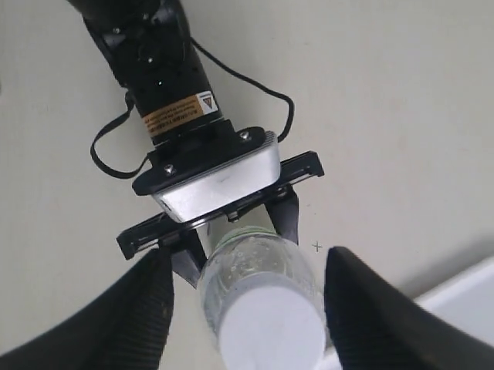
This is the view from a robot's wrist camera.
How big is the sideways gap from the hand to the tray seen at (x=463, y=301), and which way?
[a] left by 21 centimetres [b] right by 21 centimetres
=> b
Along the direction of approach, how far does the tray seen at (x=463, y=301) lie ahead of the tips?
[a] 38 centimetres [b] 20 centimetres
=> b
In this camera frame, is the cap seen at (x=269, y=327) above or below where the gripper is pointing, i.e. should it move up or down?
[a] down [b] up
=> a
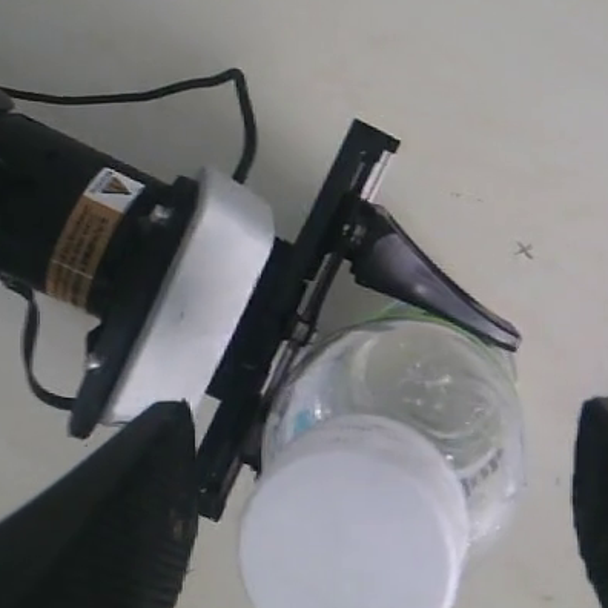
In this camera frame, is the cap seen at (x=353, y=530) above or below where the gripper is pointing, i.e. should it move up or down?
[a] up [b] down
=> b
